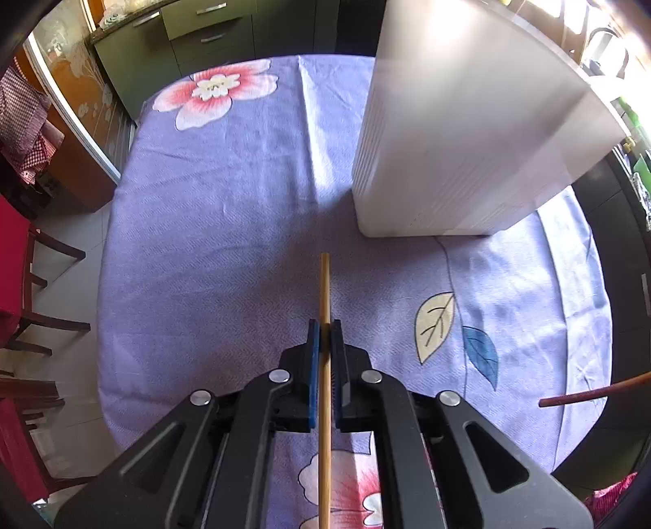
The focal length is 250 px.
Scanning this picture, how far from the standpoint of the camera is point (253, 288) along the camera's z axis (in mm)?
158

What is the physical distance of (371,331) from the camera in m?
0.154

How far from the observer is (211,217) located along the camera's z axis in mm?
172

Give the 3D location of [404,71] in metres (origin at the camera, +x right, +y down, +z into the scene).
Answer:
(0.027, -0.064, 0.061)

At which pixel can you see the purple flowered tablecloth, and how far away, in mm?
[212,228], 169 mm

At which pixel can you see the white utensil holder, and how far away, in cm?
[448,143], 7.9 cm

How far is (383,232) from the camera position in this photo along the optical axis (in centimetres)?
16.3

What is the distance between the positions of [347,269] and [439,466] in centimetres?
13.1

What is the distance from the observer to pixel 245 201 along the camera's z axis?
0.177m

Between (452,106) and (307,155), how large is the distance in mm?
149

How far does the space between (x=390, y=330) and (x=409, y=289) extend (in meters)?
0.031

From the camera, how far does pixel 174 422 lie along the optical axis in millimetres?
52

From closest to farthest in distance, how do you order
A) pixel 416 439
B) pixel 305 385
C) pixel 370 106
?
1. pixel 416 439
2. pixel 305 385
3. pixel 370 106

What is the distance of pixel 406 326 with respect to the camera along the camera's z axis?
157mm

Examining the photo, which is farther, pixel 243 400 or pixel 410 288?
pixel 410 288

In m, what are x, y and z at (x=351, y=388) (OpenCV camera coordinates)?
(0.009, 0.041, 0.076)

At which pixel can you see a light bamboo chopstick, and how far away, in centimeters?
[324, 285], 13.9 centimeters

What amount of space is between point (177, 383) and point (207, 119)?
0.800ft

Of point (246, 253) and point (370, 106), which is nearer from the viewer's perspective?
point (370, 106)

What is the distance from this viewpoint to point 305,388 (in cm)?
7.6
